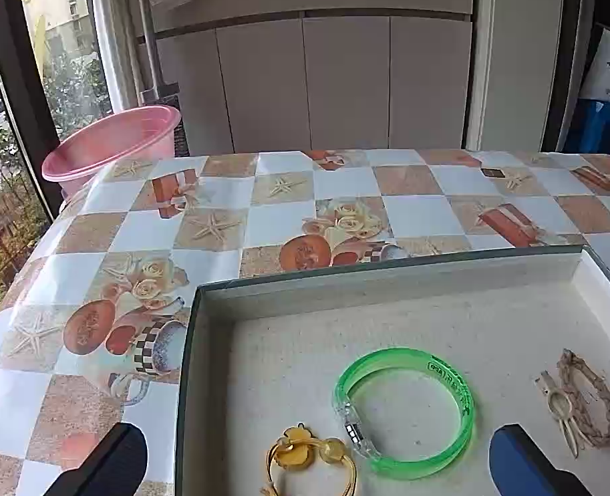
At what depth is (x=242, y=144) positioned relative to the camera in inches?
59.96

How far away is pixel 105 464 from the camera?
0.08m

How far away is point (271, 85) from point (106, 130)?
58.6 centimetres

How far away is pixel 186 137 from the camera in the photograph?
1343 millimetres

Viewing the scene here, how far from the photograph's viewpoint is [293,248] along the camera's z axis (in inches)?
13.33

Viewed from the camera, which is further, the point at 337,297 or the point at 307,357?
the point at 337,297

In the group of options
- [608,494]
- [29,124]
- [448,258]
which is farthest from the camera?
[29,124]

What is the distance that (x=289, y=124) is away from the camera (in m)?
1.48

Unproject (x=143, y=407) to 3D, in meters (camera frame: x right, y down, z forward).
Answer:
(-0.099, 0.093, 0.222)

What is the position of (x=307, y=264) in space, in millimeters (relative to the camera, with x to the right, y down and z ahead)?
(2, 13, 322)

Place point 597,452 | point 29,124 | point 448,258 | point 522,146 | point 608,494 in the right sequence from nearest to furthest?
1. point 608,494
2. point 597,452
3. point 448,258
4. point 29,124
5. point 522,146

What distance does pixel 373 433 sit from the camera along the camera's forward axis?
20.0 cm

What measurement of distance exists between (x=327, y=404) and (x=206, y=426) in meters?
0.07

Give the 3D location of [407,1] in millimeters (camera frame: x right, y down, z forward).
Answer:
(326, -830, 1165)

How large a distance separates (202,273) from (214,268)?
11 millimetres

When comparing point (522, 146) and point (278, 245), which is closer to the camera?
point (278, 245)

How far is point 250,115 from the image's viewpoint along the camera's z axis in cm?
145.0

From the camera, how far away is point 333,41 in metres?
1.27

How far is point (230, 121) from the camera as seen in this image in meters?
1.46

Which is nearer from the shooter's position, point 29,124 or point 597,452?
point 597,452

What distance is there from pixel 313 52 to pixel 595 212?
3.811ft

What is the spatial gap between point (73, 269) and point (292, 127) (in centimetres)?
125.9

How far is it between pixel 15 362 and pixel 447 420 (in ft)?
0.97
